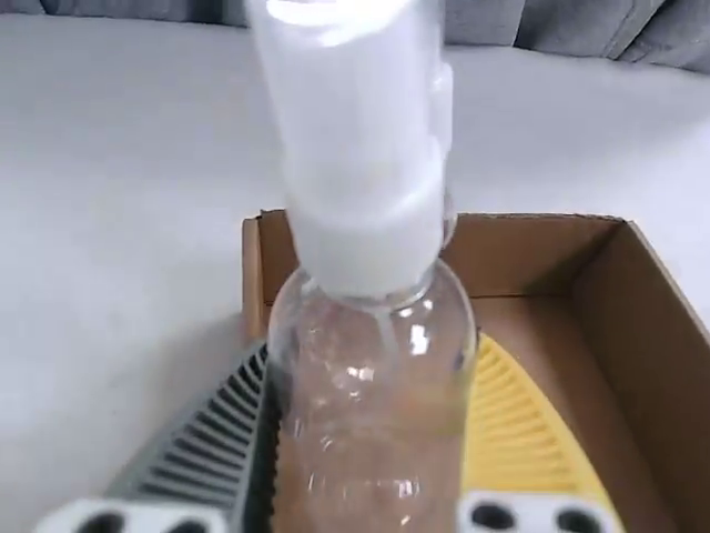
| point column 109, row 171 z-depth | 0.272m |
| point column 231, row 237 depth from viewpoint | 0.253m |
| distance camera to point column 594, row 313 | 0.223m |
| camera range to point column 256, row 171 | 0.291m |
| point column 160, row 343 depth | 0.206m |
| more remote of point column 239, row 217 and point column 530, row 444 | point column 239, row 217 |
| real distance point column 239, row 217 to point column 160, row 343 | 0.084m |
